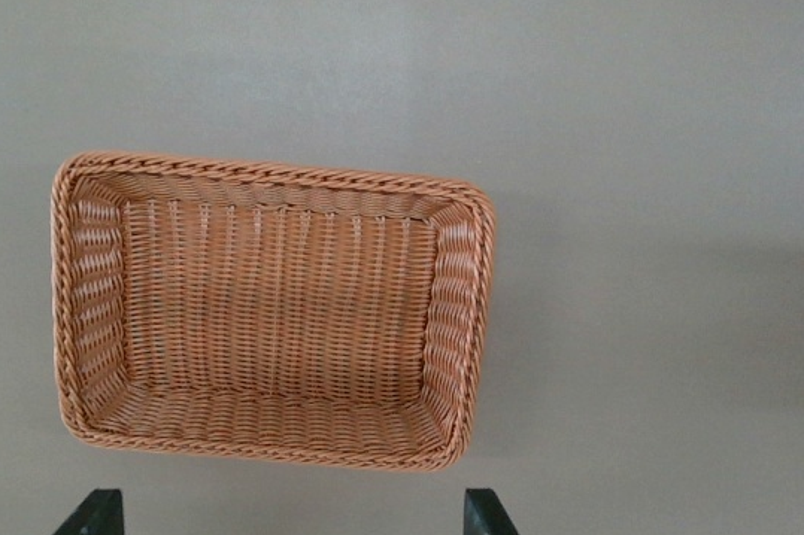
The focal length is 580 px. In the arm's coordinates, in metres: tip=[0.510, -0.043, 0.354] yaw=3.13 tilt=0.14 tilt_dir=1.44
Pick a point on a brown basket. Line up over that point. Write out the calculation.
Brown basket: pixel (255, 310)
Going straight down, the gripper lands at: (325, 263)
Error right in the picture ≈ -0.064 m
Error up in the picture ≈ -0.041 m
Picture right, in the arm's axes = (cos(yaw), sin(yaw)) = (cos(3.13), sin(3.13)) = (-1.000, 0.012)
Picture up, in the arm's axes = (-sin(yaw), cos(yaw)) = (-0.012, -1.000)
Move = error right * picture right + error up * picture up = -0.064 * (-1.000, 0.012) + (-0.041) * (-0.012, -1.000) = (0.064, 0.040) m
Goal = tip + move = (0.510, -0.043) + (0.064, 0.040) = (0.574, -0.003) m
Length of the move = sqrt(0.064^2 + 0.040^2) = 0.075 m
Lined up already (within 0.02 m)? 0.075 >= 0.02, so no
